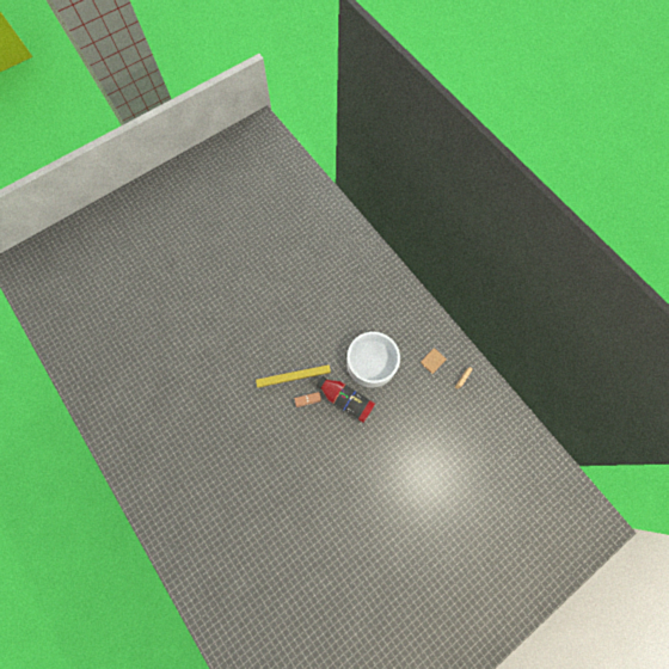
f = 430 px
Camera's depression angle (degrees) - 72°
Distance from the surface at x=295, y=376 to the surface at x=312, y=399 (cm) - 7 centimeters
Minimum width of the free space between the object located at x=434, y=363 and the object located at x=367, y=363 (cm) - 6 centimeters
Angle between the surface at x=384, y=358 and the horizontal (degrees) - 0°
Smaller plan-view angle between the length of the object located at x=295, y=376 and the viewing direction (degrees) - 76°
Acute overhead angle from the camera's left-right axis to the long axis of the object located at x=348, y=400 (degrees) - 33°
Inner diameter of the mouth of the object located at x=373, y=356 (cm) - 11 centimeters
